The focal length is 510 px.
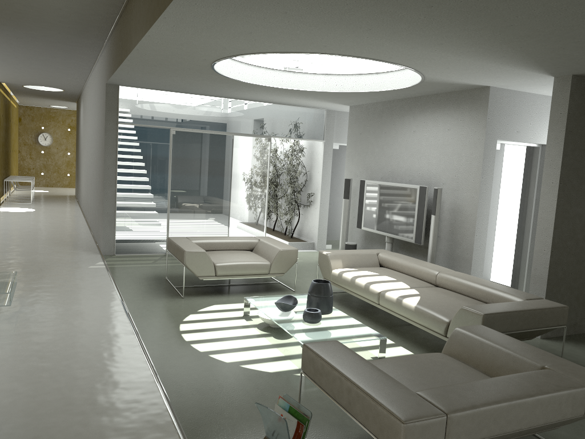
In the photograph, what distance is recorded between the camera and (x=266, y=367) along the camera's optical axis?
4.12 meters

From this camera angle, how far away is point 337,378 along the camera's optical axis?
2.71 m

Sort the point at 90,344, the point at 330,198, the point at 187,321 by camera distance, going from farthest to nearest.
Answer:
1. the point at 330,198
2. the point at 187,321
3. the point at 90,344

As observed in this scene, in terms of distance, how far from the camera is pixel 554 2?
3.00 m

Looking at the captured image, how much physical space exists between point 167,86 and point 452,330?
5.61 meters

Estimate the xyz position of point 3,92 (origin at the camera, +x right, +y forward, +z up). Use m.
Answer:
(-8.16, 14.28, 3.57)

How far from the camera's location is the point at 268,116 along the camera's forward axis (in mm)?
9040

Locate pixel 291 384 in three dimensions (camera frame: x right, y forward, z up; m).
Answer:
(-0.01, 3.82, -1.25)

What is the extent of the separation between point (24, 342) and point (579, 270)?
5.50 m

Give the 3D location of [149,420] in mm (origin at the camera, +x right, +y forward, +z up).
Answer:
(-897, 3188, -1264)

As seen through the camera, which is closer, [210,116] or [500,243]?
[500,243]

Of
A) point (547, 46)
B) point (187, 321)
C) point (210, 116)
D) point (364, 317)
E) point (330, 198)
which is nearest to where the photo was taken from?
point (547, 46)

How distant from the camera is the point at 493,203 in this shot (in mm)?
6430

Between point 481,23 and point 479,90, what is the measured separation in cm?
276

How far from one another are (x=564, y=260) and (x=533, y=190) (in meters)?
1.59

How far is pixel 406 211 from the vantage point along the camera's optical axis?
697 centimetres

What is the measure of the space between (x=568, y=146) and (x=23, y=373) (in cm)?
529

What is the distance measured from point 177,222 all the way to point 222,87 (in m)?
2.46

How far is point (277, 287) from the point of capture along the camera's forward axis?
678 centimetres

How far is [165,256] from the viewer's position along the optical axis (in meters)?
8.37

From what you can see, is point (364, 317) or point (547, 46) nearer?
point (547, 46)

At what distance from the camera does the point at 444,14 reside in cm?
335

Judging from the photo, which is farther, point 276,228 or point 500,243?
point 276,228
